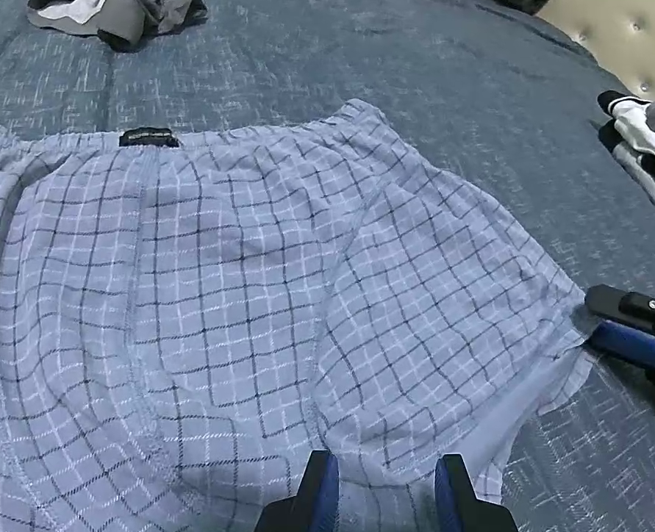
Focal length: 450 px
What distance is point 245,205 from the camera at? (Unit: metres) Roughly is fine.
Close to 0.21 metres.
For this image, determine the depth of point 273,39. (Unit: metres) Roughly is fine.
Looks like 0.38 metres.
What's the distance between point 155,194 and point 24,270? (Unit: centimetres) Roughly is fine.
I get 7 centimetres.
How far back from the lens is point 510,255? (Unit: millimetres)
I'd estimate 245 millimetres.
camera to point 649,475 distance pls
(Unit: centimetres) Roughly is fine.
I'd say 17 centimetres.
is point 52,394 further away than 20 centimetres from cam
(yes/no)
No.
